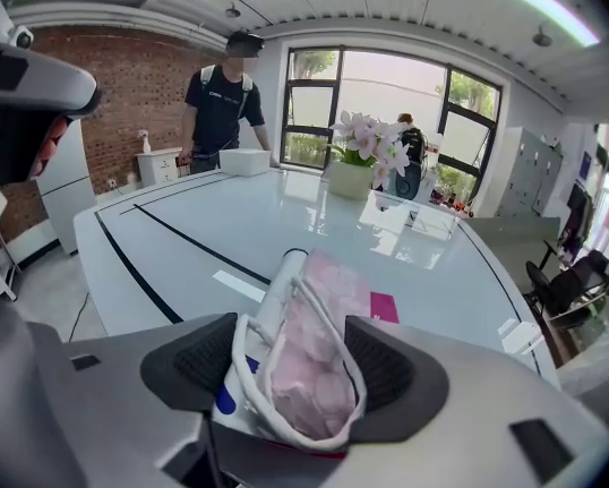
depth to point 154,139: 1.672 m.
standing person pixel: 223,93
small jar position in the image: No small jar in view.
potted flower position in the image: 352,168
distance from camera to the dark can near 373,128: Can't see any dark can.
